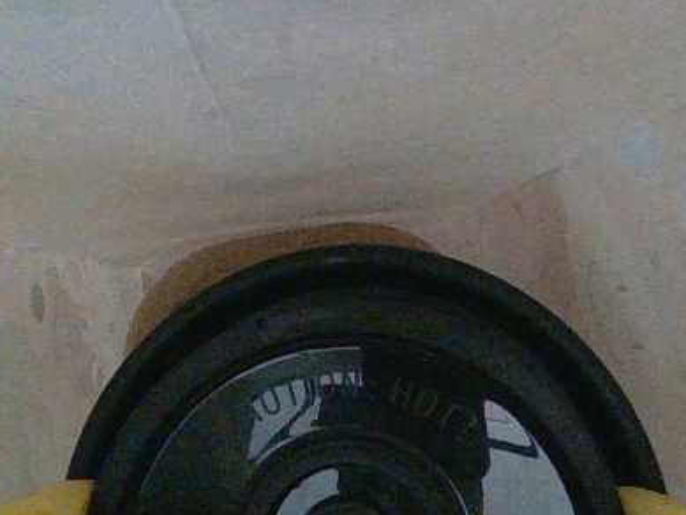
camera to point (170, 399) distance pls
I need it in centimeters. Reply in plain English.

It's 8.0 centimeters away.

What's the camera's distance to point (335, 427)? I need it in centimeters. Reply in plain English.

I'd say 7.9 centimeters.

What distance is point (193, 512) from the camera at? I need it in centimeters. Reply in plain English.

It's roughly 7.9 centimeters from the lens.

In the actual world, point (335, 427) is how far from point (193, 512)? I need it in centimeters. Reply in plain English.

~1.9 centimeters

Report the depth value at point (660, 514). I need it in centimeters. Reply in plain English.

8.1 centimeters, roughly.

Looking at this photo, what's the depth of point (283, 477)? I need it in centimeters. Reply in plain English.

Around 7.9 centimeters.

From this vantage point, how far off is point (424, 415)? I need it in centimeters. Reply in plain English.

Maybe 7.9 centimeters.

